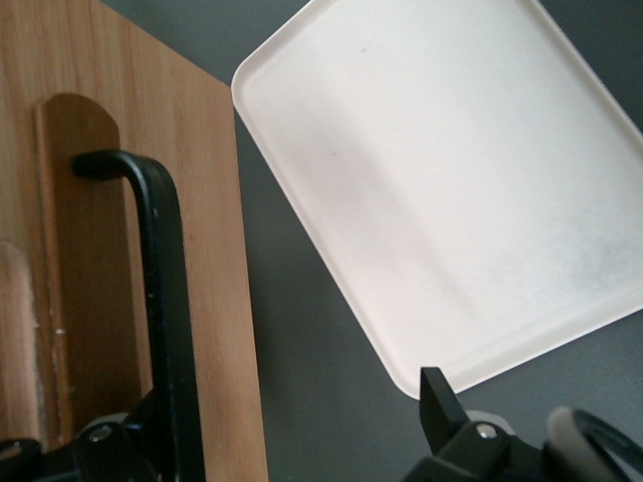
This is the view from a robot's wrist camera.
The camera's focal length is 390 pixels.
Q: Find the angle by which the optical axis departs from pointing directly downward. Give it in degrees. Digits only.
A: 20
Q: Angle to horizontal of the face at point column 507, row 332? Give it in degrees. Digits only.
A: 2
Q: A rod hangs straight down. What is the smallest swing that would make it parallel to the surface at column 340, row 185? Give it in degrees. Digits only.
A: 90
